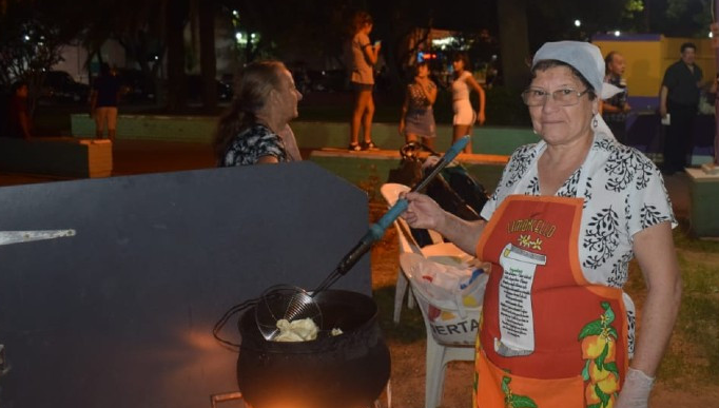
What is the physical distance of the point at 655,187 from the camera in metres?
2.37

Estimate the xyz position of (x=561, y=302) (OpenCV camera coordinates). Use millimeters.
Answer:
(566, 275, 2390)

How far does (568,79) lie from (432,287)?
195 centimetres

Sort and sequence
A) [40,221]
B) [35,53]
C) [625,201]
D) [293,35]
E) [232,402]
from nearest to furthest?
[625,201] → [40,221] → [232,402] → [35,53] → [293,35]

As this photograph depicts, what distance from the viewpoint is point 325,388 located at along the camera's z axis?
263 cm

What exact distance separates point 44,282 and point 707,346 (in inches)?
177

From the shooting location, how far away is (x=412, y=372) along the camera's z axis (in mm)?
5459

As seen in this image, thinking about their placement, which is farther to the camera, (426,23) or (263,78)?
(426,23)

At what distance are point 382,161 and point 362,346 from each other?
27.0ft

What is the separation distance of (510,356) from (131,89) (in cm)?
4172

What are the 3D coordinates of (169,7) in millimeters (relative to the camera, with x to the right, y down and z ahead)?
(-6177, -6365, 27730)

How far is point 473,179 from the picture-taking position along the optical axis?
626 centimetres

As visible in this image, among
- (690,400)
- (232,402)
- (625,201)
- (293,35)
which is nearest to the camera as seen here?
(625,201)

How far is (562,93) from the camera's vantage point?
250 centimetres

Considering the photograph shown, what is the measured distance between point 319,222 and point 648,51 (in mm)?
14684

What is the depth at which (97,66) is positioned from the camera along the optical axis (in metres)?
61.1

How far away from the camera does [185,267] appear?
10.9 feet

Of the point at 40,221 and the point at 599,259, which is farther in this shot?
the point at 40,221

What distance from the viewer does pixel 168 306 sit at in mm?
3297

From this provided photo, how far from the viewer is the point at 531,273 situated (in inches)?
95.3

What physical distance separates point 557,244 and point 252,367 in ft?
3.33

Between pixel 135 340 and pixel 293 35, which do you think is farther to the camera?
pixel 293 35

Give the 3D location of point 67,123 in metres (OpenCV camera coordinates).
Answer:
(-9.54, -2.62, 27.96)
